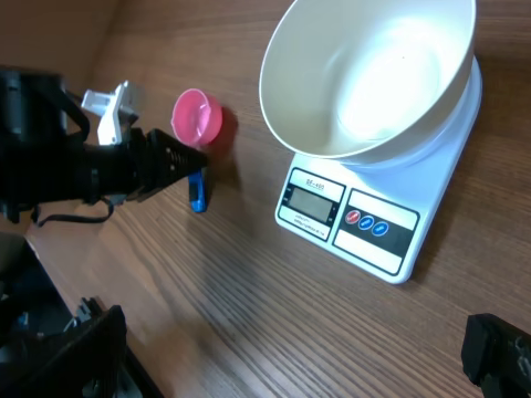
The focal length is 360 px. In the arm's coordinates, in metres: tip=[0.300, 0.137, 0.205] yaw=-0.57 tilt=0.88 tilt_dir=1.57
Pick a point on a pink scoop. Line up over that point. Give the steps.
Pink scoop: pixel (197, 116)
Where the gripper would land: (460, 311)
Offset right in the picture: about -0.302 m
Offset up in the picture: about 0.247 m
Picture right, in the arm's axes = (cos(yaw), sin(yaw)) = (cos(-0.57), sin(-0.57)) = (0.842, -0.540)
Picture up, in the arm's axes = (-sin(yaw), cos(yaw)) = (0.540, 0.842)
Move = offset right * picture right + offset up * picture up = -0.302 * (0.842, -0.540) + 0.247 * (0.540, 0.842) = (-0.121, 0.371) m
Goal = tip + move = (0.300, 0.137) + (-0.121, 0.371) = (0.179, 0.508) m
Distance to move = sqrt((-0.121)^2 + 0.371^2) = 0.390 m
Lined up to begin with (within 0.02 m)? 0.390 >= 0.02, so no
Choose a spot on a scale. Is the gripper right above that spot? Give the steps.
Scale: pixel (360, 208)
Where the gripper would land: (460, 311)
Offset right in the picture: about -0.069 m
Offset up in the picture: about 0.086 m
Picture right, in the arm's axes = (cos(yaw), sin(yaw)) = (cos(-0.57), sin(-0.57)) = (0.842, -0.540)
Picture up, in the arm's axes = (-sin(yaw), cos(yaw)) = (0.540, 0.842)
Move = offset right * picture right + offset up * picture up = -0.069 * (0.842, -0.540) + 0.086 * (0.540, 0.842) = (-0.012, 0.110) m
Goal = tip + move = (0.300, 0.137) + (-0.012, 0.110) = (0.288, 0.247) m
Distance to move = sqrt((-0.012)^2 + 0.110^2) = 0.111 m
Lined up (within 0.02 m)? 0.111 >= 0.02, so no
